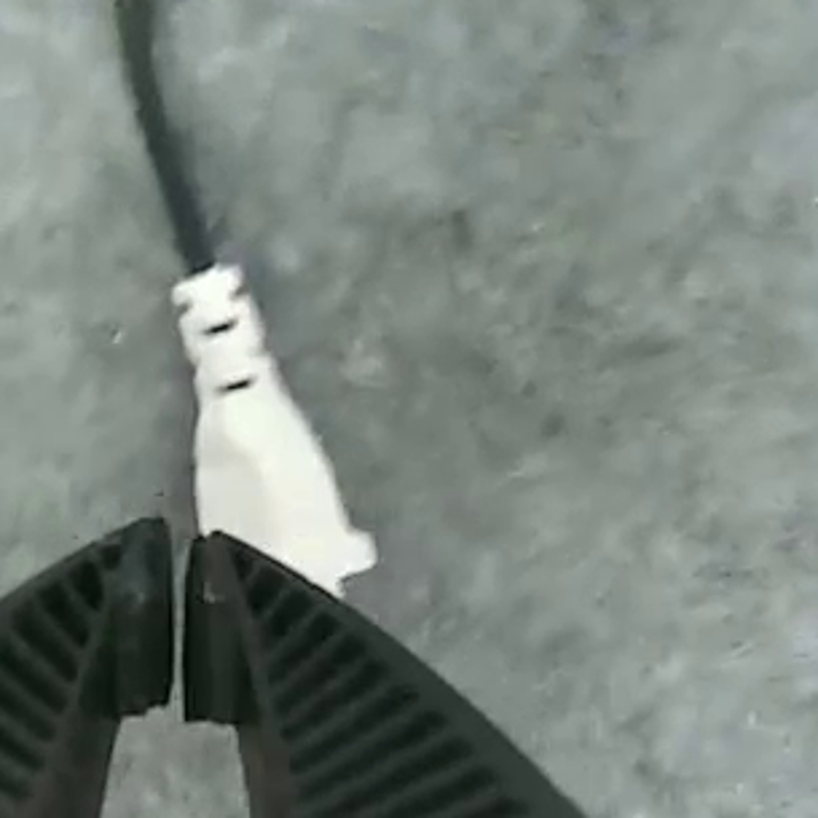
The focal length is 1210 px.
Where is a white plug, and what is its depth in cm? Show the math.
Pixel: (264, 473)
Edge pixels: (197, 468), (303, 416)
Size in pixels = sqrt((303 - 197)^2 + (468 - 416)^2) = 118 px
True size ≈ 1.5 cm
Depth = focal length * true size / size in pixels = 1210 * 1.5 / 118 = 15.4 cm
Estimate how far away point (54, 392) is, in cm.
15.0
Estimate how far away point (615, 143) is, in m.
0.16
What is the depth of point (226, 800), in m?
0.16
